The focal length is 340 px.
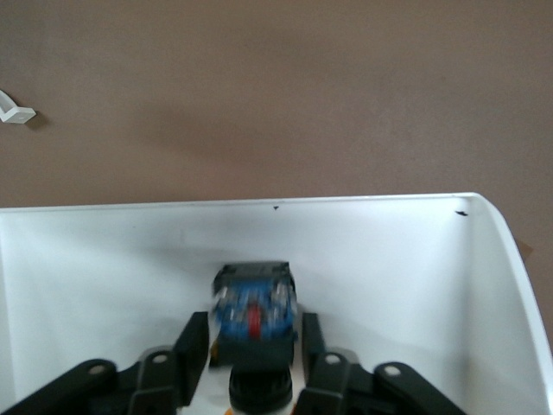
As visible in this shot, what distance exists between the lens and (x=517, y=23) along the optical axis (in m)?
0.340

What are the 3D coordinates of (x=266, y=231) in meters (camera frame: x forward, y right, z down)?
(0.170, -0.006, 0.011)

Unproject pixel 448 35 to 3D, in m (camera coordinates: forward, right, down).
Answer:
(0.348, 0.179, -0.183)

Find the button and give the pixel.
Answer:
(254,316)

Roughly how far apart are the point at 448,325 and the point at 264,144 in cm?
26.7

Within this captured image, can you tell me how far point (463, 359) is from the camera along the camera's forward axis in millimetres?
167

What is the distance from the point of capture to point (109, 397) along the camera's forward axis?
10.3 cm

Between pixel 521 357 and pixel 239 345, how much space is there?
11.2cm

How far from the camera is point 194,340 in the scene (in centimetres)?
13.3

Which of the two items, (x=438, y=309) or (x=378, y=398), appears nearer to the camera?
(x=378, y=398)

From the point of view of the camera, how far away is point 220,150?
382 mm

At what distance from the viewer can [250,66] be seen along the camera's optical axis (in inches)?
14.59

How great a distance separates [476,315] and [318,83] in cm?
28.4

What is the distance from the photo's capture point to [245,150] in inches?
14.93

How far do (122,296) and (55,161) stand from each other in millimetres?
302

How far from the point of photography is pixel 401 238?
0.545ft

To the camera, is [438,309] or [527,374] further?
[438,309]

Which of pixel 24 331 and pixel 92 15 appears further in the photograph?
pixel 92 15
